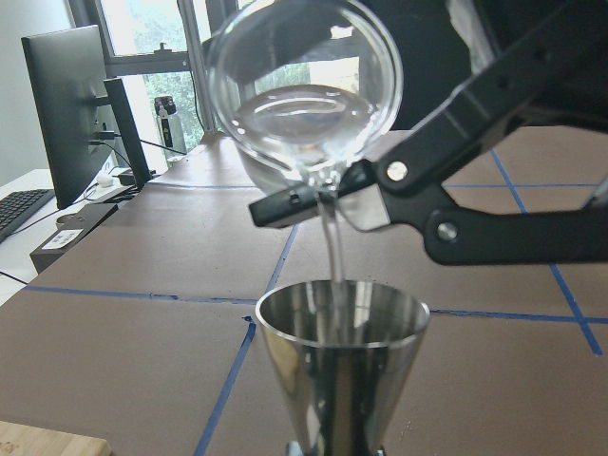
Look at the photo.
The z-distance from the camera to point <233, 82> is 13.9 cm.
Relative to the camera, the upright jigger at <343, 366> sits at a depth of 15.0 cm.
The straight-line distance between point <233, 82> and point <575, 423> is 44.9 cm.
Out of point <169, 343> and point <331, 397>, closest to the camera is point <331, 397>.
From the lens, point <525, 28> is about 11.6 cm away.
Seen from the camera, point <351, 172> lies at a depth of 13.2 cm.
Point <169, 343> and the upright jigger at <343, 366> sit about 45.8 cm from each other.
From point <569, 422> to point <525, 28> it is 42.3 cm.
